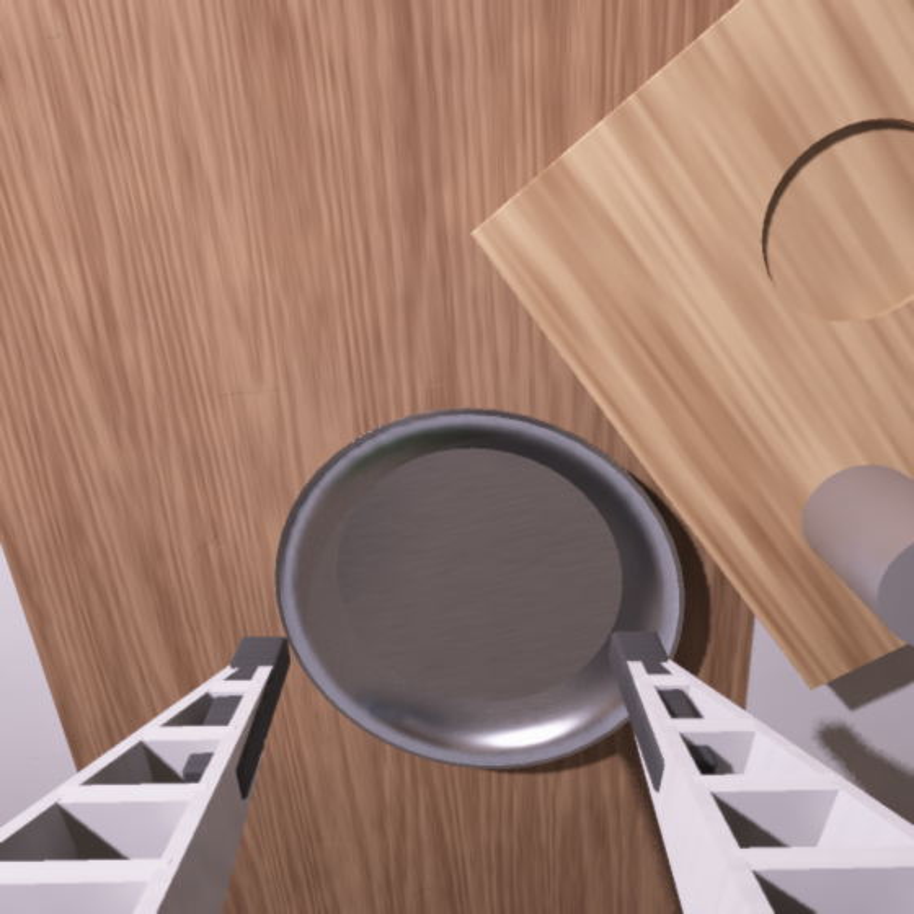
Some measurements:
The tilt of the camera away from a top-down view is 20°.
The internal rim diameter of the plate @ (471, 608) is 0.156 meters.
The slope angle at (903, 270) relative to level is 0°.
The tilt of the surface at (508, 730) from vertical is 55°.
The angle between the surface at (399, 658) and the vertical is 90°.
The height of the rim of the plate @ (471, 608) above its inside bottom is 0.018 meters.
